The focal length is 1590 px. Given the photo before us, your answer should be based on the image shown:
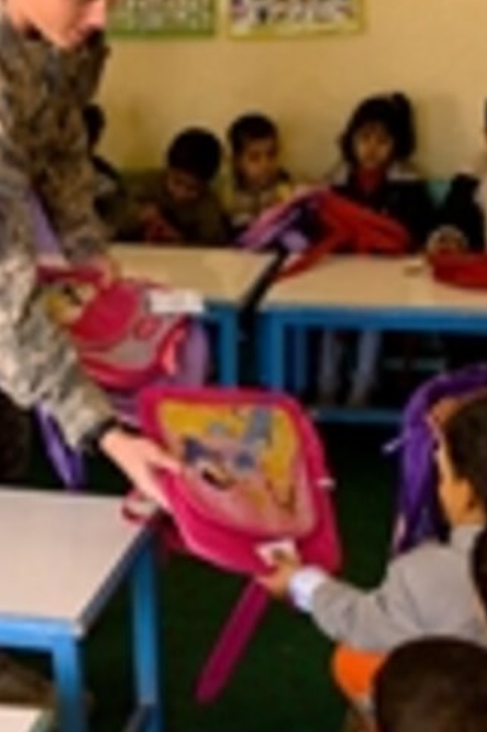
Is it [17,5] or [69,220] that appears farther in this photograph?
[69,220]

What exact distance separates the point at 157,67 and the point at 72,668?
287 centimetres

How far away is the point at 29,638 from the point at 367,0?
2.83 m

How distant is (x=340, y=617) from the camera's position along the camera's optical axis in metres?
2.10

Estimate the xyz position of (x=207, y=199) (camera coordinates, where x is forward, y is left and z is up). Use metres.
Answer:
(4.53, 0.10, 0.47)

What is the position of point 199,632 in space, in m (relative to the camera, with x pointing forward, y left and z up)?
(3.26, 0.09, -0.55)

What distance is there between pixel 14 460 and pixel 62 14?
94cm

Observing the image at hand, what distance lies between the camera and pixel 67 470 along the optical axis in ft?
8.89

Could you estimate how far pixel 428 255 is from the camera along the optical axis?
417cm

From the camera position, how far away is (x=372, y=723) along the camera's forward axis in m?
2.20

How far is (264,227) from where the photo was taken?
14.0ft

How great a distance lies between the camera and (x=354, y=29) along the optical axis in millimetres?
4568

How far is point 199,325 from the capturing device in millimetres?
2957

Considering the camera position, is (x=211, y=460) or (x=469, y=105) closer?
(x=211, y=460)

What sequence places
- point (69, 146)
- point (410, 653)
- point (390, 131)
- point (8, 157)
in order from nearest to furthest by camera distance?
point (410, 653) < point (8, 157) < point (69, 146) < point (390, 131)

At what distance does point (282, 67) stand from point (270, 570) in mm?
2690

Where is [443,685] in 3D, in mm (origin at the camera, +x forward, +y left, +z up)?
(1611, -204, -325)

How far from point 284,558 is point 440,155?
263cm

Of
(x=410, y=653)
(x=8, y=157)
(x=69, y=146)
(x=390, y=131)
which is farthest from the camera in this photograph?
(x=390, y=131)

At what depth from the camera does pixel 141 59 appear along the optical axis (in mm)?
4752

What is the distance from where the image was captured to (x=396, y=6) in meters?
4.53

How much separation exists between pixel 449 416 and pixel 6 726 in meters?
0.76

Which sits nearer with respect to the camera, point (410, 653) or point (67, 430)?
point (410, 653)
